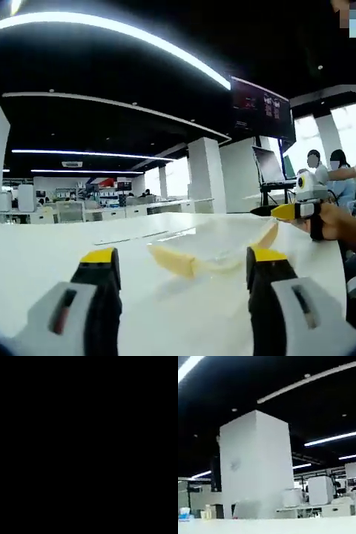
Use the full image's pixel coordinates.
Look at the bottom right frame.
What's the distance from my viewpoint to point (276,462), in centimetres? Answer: 353.6 centimetres
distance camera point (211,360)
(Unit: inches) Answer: 95.9 inches
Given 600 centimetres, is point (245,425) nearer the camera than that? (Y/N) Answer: Y
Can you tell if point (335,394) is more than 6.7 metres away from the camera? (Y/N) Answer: N
